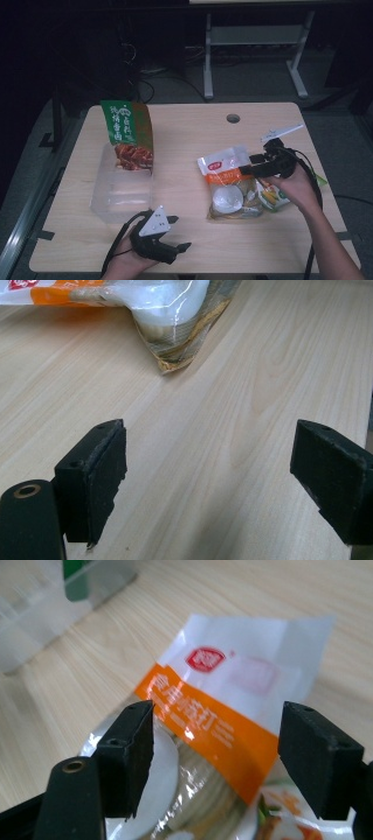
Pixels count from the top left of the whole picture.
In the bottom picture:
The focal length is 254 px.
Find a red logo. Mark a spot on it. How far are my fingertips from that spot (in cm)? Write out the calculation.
Where the fingertips would meet: at (212, 714), depth ≈ 11.2 cm
Red logo: at (205, 660), depth ≈ 20.3 cm
Forward = object depth - fingertip depth = 20.3 - 11.2 = 9.1 cm
Right of the fingertips ≈ 0.2 cm
Down from the fingertips ≈ -3.8 cm
Distance = sqrt(forward^2 + right^2 + down^2) = sqrt(9.1^2 + 0.2^2 + (-3.8)^2) = 9.9 cm
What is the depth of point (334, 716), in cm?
19.4
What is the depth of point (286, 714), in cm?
9.4
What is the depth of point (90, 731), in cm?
23.6
